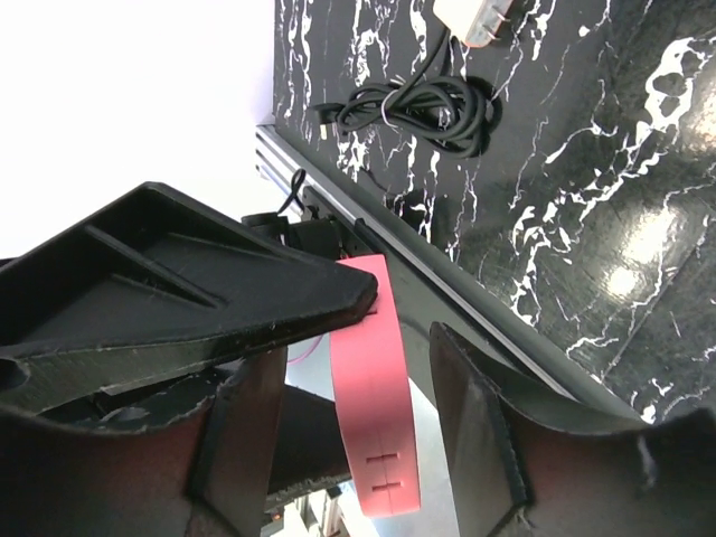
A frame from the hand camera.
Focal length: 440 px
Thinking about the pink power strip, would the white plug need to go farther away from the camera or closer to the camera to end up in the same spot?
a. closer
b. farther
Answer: a
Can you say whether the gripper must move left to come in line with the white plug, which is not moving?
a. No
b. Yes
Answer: a
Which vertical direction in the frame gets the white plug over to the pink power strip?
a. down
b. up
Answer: a
